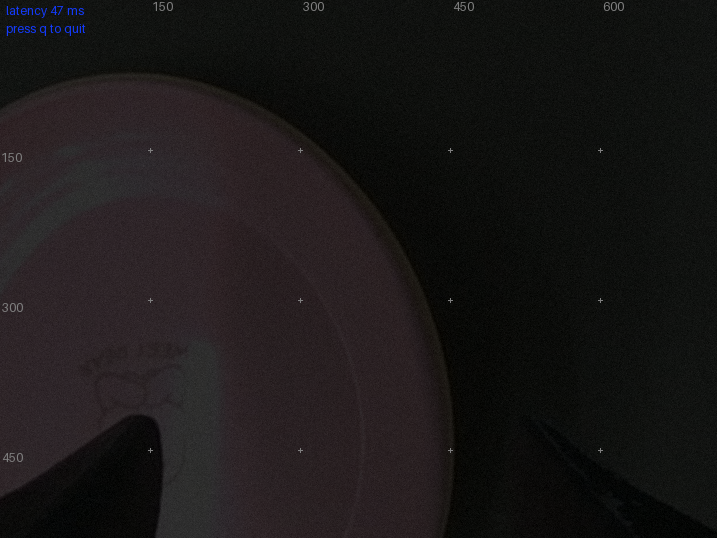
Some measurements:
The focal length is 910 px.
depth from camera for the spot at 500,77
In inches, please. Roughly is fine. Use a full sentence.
Looking through the camera, the spot at 500,77 is about 10 inches away.
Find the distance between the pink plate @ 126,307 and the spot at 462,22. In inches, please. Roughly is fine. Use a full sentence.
As the crow flies, the pink plate @ 126,307 to the spot at 462,22 is 5 inches.
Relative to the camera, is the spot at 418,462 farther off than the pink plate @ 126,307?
no
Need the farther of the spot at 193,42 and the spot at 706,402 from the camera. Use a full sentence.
Between the spot at 193,42 and the spot at 706,402, the more distant from the lens is the spot at 193,42.
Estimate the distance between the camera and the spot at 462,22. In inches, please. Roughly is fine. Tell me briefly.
The spot at 462,22 is at a depth of 10 inches.
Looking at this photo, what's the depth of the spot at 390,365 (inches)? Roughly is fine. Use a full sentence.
The distance between the camera and the spot at 390,365 comes out to 9 inches.
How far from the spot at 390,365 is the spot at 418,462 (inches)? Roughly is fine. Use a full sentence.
Measured point to point, the spot at 418,462 and the spot at 390,365 are 1 inch apart.
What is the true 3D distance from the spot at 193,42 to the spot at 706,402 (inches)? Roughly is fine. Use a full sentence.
The real-world distance between the spot at 193,42 and the spot at 706,402 is approximately 7 inches.
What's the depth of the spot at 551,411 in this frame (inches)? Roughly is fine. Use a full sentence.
The photo places the spot at 551,411 at a depth of 10 inches.
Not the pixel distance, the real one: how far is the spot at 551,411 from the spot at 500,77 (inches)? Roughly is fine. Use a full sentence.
The distance from the spot at 551,411 to the spot at 500,77 is 4 inches.
